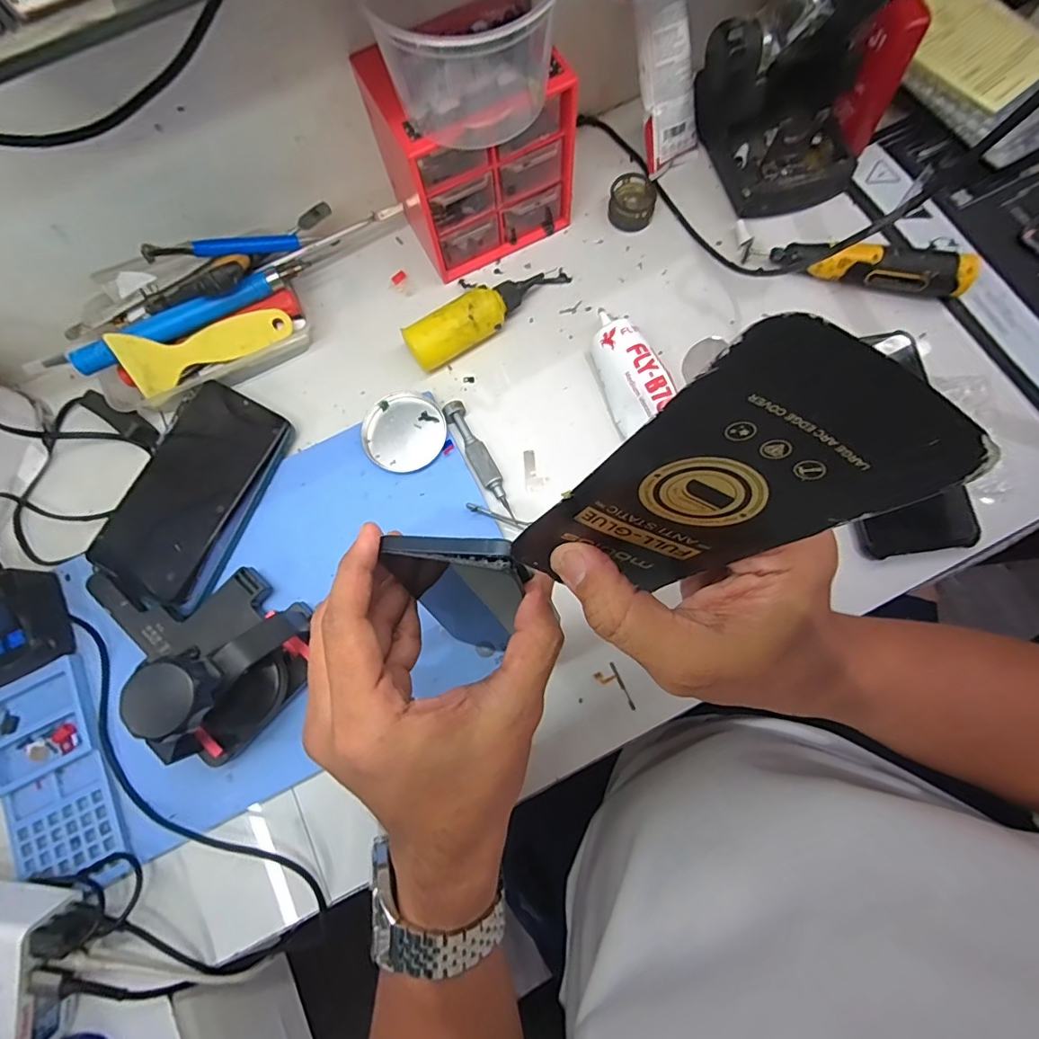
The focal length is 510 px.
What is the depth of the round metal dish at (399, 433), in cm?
39.9
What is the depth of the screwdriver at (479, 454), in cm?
38.9
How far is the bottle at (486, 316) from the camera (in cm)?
41.1
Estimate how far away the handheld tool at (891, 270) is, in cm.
40.3
